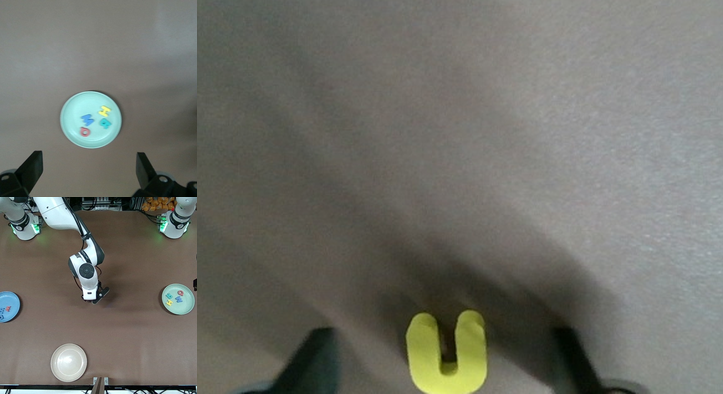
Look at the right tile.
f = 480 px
Give me the fingertip distance to the yellow letter at (447,383). In centimetres, please. Tell me briefly.
2.0 centimetres away.

